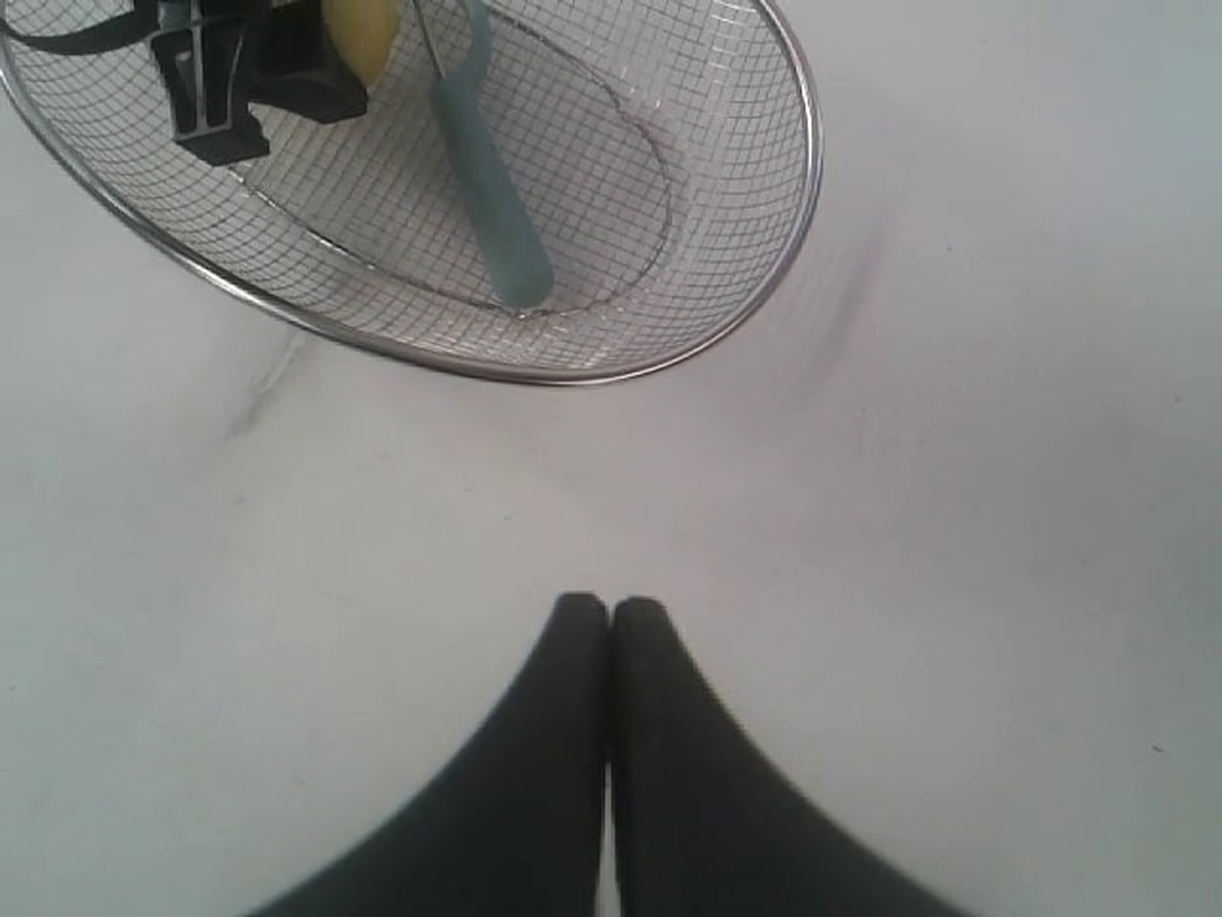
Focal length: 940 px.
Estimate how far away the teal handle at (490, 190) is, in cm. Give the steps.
Real size ≈ 2.1 cm
Opposite edges: (464, 200), (512, 182)
Size in pixels = sqrt((512 - 464)^2 + (200 - 182)^2) = 51 px
Distance = focal length * real size / size in pixels = 940 * 2.1 / 51 = 38.7 cm
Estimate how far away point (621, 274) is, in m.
0.396
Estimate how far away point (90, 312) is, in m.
0.373
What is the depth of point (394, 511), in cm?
36.7
